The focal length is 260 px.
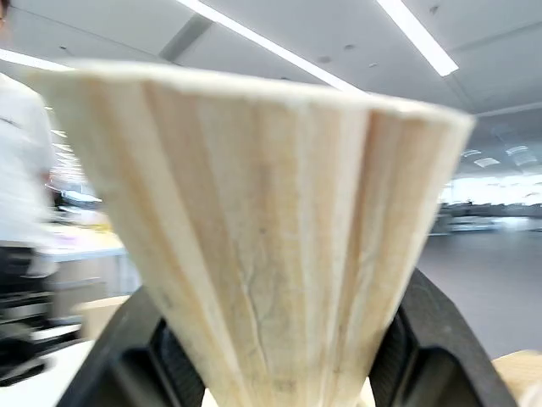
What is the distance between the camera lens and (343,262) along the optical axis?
1.92 inches

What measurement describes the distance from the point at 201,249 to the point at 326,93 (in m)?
0.033

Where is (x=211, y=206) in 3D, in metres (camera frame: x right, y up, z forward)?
(-0.012, 0.001, 0.043)

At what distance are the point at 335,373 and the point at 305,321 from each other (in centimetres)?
2.0

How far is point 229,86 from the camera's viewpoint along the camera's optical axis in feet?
0.121

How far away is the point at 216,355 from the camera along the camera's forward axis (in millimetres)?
57

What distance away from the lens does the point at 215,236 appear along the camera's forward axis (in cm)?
4.5

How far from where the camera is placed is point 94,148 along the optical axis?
43mm

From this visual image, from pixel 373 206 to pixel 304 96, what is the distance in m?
0.022

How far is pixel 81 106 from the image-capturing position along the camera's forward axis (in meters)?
0.041

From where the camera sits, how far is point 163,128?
0.039 meters

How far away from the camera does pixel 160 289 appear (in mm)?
51

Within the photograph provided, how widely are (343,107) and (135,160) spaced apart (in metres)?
0.034

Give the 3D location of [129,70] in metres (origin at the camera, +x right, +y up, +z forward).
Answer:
(-0.024, 0.023, 0.041)

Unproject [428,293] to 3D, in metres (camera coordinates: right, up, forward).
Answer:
(0.033, -0.018, 0.059)

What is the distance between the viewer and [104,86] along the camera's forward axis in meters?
0.039

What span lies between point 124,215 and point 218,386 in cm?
4.6
